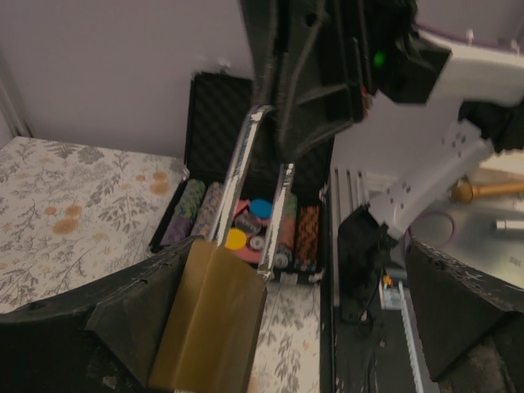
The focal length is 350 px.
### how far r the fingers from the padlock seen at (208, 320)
2.0 inches

